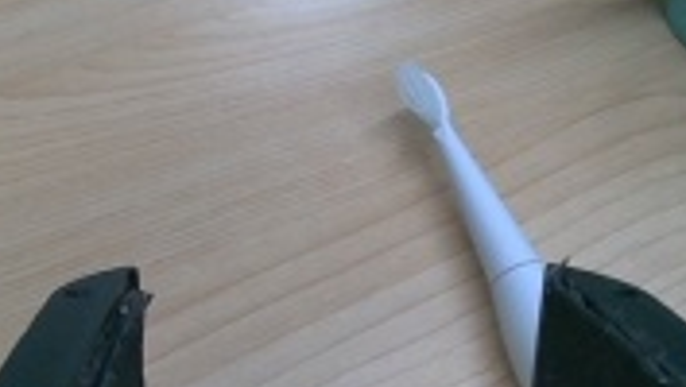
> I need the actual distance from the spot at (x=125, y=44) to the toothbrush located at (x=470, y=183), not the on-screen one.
~130 millimetres
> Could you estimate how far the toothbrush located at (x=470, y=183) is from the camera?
Somewhere near 252 millimetres.
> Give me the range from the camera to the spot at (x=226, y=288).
Approximately 237 millimetres.
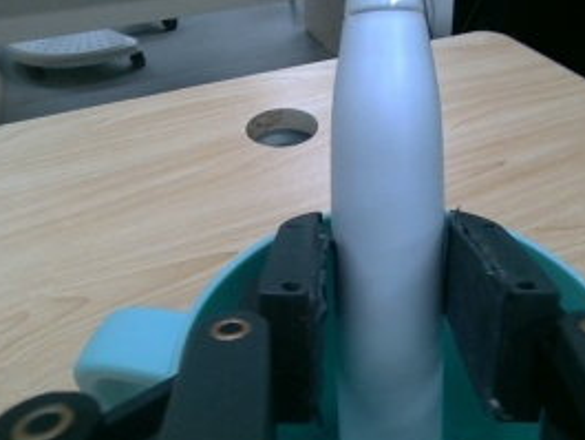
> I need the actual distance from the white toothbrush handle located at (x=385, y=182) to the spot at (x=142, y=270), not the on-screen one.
~185 millimetres
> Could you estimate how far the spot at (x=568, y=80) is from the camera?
Somewhere near 365 millimetres.
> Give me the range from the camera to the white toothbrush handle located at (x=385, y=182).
Approximately 85 millimetres.
